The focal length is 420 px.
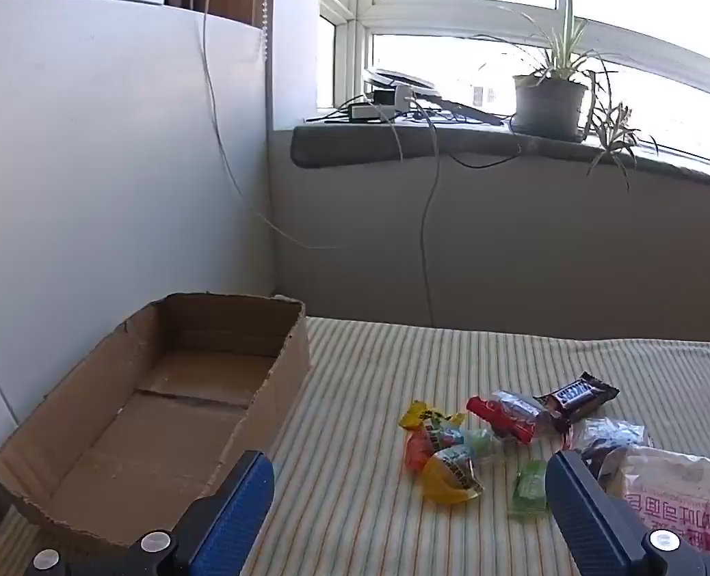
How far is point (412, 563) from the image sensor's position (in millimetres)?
199

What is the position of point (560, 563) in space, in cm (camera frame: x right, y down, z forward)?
(11.8, 16.0, 18.6)

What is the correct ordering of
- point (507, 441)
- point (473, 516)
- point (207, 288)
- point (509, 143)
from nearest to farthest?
1. point (473, 516)
2. point (507, 441)
3. point (207, 288)
4. point (509, 143)

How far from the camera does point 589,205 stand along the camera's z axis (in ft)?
2.160

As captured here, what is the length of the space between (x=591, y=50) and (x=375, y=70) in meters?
0.758

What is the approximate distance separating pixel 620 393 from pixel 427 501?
0.720ft

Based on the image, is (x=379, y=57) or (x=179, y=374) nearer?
(x=179, y=374)

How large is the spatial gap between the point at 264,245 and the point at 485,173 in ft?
1.369

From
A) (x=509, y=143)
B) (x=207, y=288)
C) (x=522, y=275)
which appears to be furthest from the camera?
(x=522, y=275)

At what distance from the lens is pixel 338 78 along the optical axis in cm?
130.4

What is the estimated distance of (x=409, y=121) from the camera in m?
0.725

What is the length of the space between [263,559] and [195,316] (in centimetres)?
25.6

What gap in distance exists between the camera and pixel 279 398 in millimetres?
299

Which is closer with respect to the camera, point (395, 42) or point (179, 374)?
point (179, 374)

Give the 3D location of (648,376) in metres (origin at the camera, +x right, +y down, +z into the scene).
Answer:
(0.291, 0.081, 0.337)

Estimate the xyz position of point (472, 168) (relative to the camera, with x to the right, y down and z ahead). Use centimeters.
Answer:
(19.5, -20.9, 68.1)

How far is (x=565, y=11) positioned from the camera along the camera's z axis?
1.082 m

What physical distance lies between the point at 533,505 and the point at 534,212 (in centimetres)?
57.3

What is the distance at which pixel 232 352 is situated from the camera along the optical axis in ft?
1.322

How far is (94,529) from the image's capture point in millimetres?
209

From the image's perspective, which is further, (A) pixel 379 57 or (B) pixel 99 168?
(A) pixel 379 57

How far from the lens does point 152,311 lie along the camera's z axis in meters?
0.386

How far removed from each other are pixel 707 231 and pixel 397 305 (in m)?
0.660
